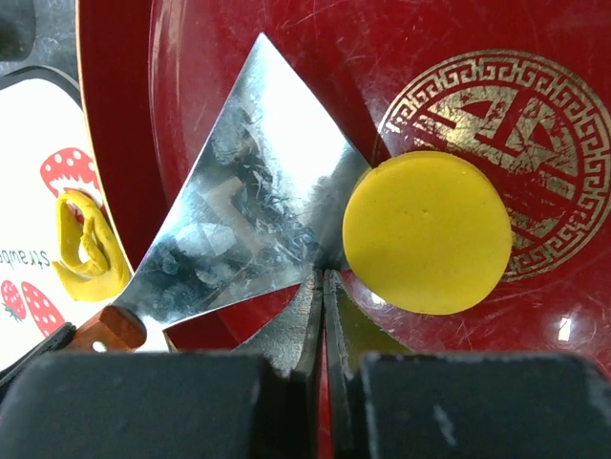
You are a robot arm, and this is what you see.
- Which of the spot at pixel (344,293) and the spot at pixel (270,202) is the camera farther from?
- The spot at pixel (270,202) is more distant.
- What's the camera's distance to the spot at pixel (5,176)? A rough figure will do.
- It's about 27 centimetres away.
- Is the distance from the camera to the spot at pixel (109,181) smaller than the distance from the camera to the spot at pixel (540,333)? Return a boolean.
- False
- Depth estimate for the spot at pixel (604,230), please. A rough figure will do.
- Approximately 11 centimetres.
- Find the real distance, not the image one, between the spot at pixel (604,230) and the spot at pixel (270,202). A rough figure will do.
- Close to 10 centimetres.
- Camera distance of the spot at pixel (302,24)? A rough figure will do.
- About 14 centimetres.
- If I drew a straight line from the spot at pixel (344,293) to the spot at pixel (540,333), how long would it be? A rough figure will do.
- 7 centimetres
